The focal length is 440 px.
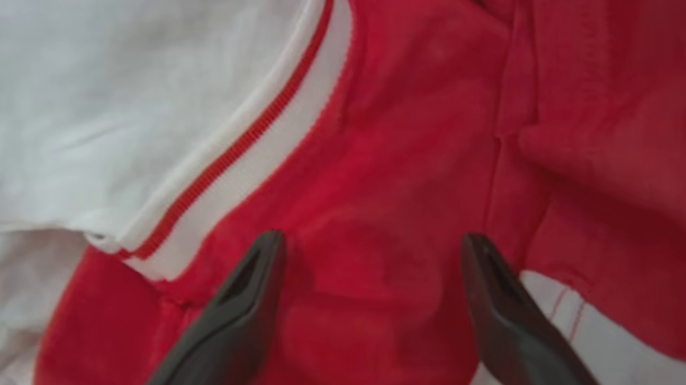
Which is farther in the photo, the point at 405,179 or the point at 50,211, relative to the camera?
the point at 405,179

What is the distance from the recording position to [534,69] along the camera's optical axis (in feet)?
0.36

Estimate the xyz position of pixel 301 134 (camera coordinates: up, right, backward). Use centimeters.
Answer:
(1.4, -1.0, -10.7)

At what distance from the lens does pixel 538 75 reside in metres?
0.11

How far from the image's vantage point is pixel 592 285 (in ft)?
0.33

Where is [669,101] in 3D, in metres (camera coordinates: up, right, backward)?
(0.021, 0.073, -0.095)

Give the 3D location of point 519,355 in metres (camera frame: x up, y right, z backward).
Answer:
(-0.028, 0.030, -0.071)

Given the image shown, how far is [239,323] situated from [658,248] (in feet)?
0.30

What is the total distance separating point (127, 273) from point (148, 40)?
52 mm

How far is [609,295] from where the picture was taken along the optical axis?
0.10m

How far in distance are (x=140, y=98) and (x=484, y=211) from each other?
0.09 m

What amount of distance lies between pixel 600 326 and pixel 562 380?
0.136 ft

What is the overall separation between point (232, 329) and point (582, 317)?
0.08 m

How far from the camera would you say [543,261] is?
107 millimetres

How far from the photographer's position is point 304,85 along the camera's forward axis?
0.335 feet

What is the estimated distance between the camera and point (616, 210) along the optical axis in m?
0.10

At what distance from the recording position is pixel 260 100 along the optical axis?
0.318 ft

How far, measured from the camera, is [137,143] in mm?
92
